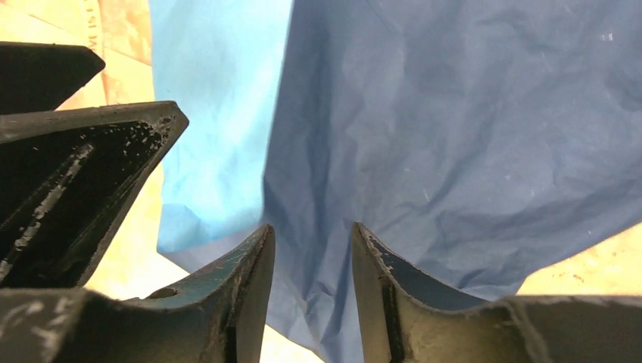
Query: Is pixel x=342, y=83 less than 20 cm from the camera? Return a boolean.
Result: False
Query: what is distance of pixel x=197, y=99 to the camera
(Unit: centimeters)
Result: Roughly 30 cm.
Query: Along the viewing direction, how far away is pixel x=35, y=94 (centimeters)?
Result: Roughly 16 cm.
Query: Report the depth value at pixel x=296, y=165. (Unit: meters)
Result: Roughly 0.27 m.
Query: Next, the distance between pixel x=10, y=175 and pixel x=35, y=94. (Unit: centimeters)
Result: Roughly 10 cm.
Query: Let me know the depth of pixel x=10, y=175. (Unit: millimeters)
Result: Roughly 91 mm.
